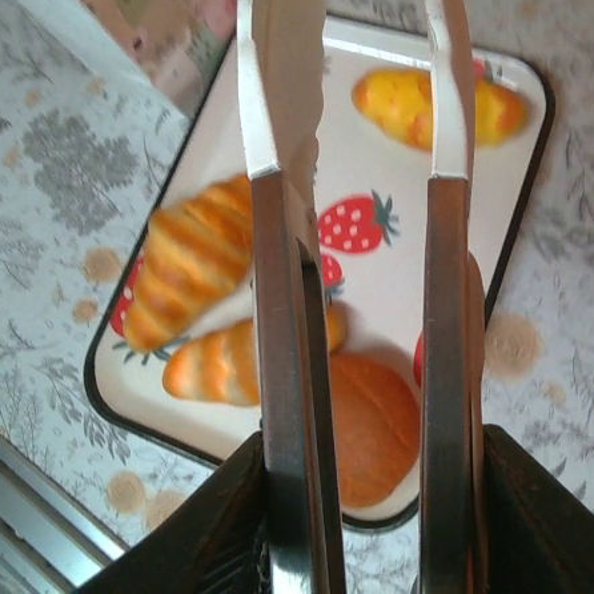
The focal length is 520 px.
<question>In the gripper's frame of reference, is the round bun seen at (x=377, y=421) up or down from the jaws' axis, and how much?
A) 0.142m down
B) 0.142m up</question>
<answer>A</answer>
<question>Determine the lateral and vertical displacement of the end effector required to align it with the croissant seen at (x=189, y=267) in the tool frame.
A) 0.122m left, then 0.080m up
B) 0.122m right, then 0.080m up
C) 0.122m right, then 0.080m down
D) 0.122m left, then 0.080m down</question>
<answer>D</answer>
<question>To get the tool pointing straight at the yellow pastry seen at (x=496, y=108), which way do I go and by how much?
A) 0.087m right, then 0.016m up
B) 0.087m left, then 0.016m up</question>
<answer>A</answer>
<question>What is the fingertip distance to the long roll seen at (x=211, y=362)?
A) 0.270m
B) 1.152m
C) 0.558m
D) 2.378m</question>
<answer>A</answer>
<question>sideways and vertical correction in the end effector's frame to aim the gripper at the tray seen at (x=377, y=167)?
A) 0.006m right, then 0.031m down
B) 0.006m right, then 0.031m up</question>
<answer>A</answer>
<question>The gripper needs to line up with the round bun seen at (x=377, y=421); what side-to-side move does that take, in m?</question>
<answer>0.004m right</answer>
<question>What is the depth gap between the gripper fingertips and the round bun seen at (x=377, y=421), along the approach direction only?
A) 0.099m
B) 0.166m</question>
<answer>B</answer>
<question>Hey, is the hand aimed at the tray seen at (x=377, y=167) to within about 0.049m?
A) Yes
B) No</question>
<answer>A</answer>
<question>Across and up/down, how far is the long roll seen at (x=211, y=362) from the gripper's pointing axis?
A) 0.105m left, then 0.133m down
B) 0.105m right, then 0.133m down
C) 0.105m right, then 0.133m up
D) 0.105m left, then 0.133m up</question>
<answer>A</answer>
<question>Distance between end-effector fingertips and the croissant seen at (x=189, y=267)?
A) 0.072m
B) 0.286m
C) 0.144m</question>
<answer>B</answer>
